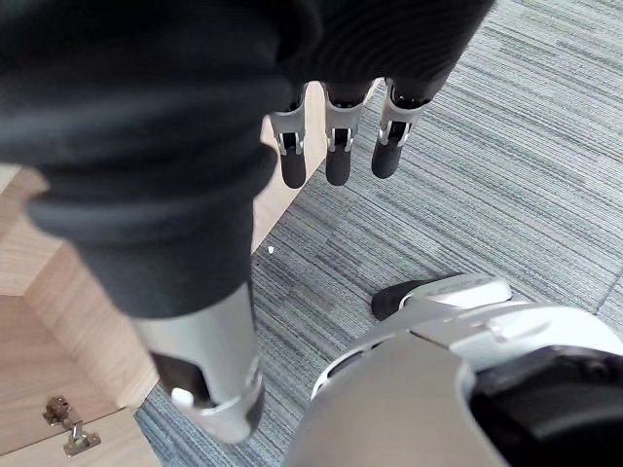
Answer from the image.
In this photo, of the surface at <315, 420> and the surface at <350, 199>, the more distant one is the surface at <350, 199>.
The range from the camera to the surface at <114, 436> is 506 millimetres.
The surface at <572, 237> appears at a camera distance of 534 millimetres.
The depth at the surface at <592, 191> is 543 millimetres.
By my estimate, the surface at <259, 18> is 43 millimetres from the camera.
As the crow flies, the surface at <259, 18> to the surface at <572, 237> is 700 millimetres.
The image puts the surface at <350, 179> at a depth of 641 millimetres.
